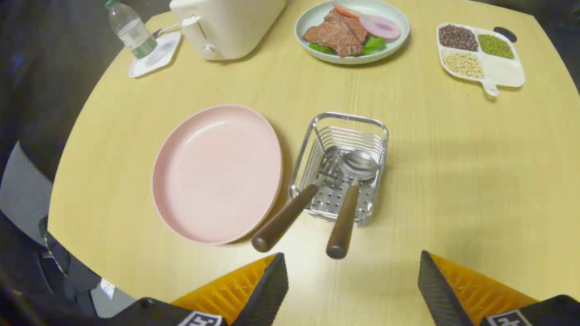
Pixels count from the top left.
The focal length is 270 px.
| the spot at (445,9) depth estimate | 416mm. |
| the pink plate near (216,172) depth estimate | 377mm. |
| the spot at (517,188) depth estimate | 260mm. |
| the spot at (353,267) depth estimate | 286mm. |
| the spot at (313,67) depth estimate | 415mm. |
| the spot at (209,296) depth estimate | 100mm. |
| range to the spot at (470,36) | 349mm. |
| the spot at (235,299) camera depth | 99mm. |
